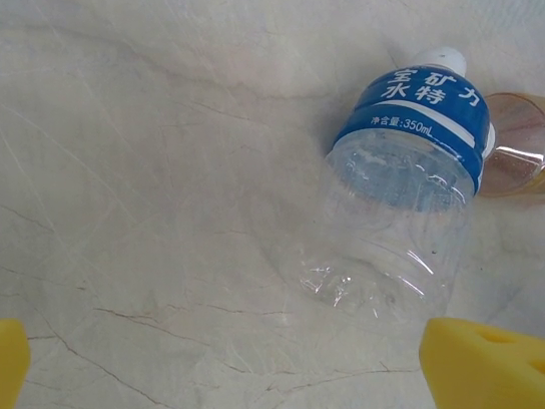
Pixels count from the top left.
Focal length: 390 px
Would a ruler show the blue-labelled bottle as wider than 1 in? Format: JSON

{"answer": true}

Need to know how long the blue-labelled bottle is before moving on. Report lengths in inches. Format: JSON

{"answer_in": 6.2}

How far from the camera would you say the blue-labelled bottle is in inches? Format: JSON

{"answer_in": 5.7}

